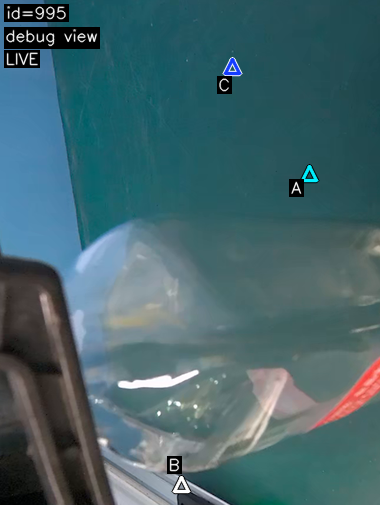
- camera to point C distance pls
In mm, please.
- 332 mm from the camera.
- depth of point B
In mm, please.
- Its depth is about 415 mm.
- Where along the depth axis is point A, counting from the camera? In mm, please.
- Point A sits about 285 mm away.
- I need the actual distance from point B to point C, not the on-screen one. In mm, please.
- Approximately 412 mm.
